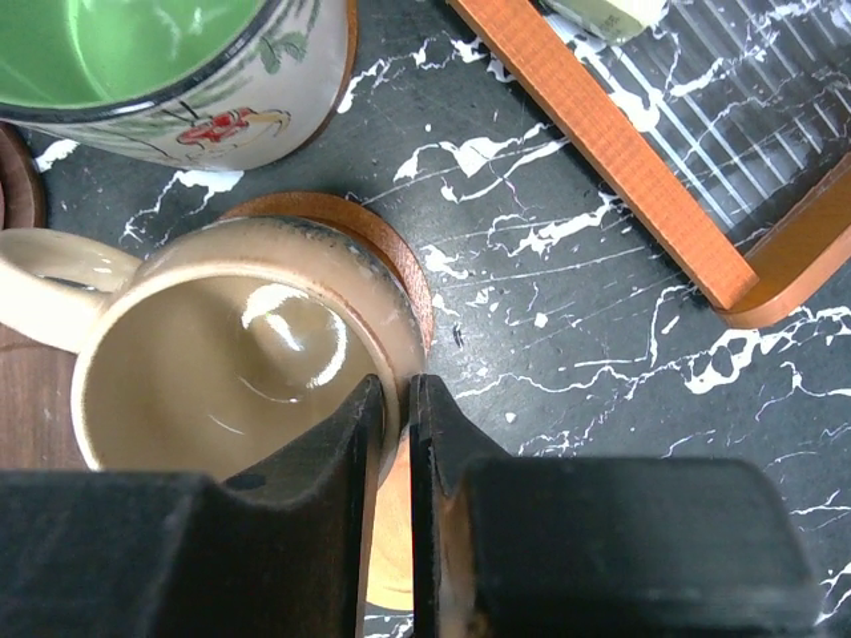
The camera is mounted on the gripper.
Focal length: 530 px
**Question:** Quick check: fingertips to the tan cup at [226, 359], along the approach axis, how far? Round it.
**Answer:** 1 in.

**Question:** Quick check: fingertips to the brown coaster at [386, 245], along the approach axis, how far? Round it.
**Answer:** 3 in.

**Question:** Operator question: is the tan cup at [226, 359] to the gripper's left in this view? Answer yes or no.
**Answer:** Yes.

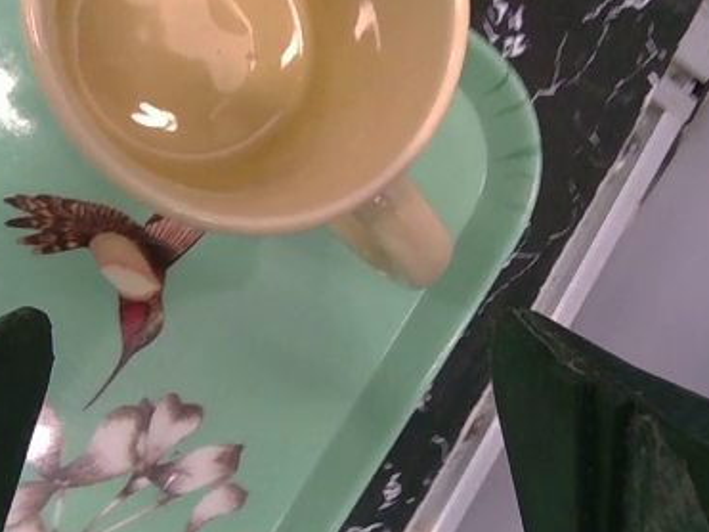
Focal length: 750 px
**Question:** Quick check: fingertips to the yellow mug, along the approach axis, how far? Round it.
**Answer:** 4 in.

